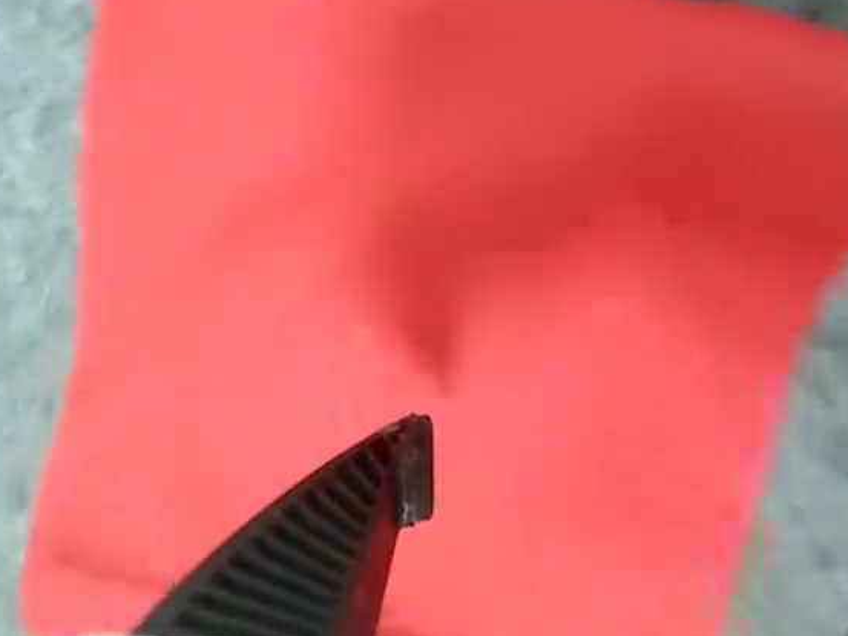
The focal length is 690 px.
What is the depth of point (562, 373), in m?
0.160
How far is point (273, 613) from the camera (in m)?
0.084
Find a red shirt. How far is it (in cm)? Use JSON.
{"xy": [485, 233], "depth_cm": 15.3}
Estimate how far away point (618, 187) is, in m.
0.146
